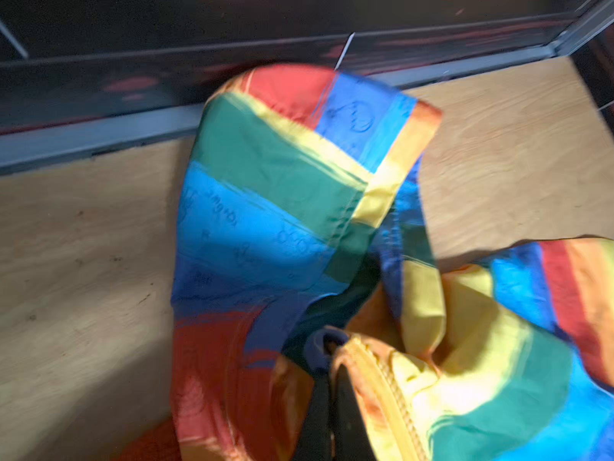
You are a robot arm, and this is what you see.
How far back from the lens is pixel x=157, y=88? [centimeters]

19.2 cm

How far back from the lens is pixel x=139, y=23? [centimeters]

14.6 cm

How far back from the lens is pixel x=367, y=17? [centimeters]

21.1 cm

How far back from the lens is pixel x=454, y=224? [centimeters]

27.6 cm

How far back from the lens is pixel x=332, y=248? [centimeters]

20.3 cm

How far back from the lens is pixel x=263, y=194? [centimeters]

18.9 cm

